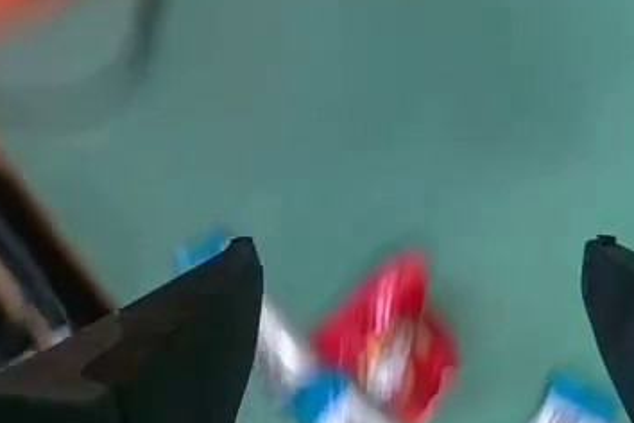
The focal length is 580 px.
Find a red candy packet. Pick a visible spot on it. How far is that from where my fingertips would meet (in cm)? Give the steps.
Where the fingertips would meet: pixel (425, 265), depth ~ 11.0 cm
Red candy packet: pixel (380, 339), depth ~ 27.4 cm
Ahead = object depth - fingertip depth = 27.4 - 11.0 = 16.4 cm
Right of the fingertips ~ -0.6 cm
Down from the fingertips ~ 6.4 cm
Distance = sqrt(ahead**2 + right**2 + down**2) = sqrt(16.4**2 + (-0.6)**2 + 6.4**2) = 17.6 cm
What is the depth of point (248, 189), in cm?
28.4
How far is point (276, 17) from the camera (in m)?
0.263
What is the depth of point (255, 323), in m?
0.101
